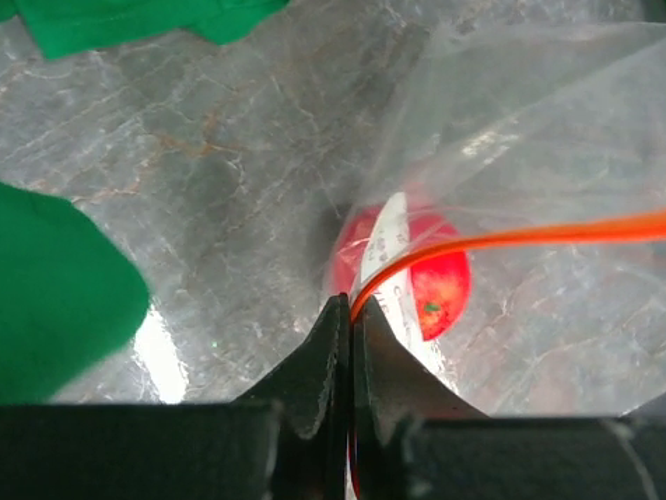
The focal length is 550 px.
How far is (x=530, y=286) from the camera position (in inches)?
15.27

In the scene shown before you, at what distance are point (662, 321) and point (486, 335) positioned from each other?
147 mm

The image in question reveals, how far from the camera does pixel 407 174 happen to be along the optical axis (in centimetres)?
36.4

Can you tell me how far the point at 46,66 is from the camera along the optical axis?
0.324 meters

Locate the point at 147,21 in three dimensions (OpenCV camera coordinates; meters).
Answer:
(-0.105, -0.129, 0.312)

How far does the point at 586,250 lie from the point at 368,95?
0.639 ft

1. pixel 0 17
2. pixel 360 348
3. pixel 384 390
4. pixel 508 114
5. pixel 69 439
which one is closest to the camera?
pixel 69 439

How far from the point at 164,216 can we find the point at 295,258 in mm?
85

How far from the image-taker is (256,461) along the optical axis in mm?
34

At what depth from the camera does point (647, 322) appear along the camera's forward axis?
0.407m

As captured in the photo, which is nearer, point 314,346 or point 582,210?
point 314,346

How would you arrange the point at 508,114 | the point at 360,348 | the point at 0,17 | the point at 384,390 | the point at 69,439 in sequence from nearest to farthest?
the point at 69,439, the point at 384,390, the point at 360,348, the point at 0,17, the point at 508,114

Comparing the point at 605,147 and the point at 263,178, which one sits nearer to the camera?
the point at 263,178

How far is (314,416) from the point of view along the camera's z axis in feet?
0.246

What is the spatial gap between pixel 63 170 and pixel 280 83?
0.460 feet

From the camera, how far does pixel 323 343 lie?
0.110m

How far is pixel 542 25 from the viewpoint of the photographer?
0.375 meters

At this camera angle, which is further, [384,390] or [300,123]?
[300,123]

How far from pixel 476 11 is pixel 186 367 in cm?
30.3

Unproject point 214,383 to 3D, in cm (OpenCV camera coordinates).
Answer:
(-7.5, 8.5, 35.5)

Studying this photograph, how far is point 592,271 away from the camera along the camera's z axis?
39.6 cm

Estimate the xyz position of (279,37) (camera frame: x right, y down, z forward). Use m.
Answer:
(-0.034, -0.134, 0.346)

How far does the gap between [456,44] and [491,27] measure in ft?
0.094
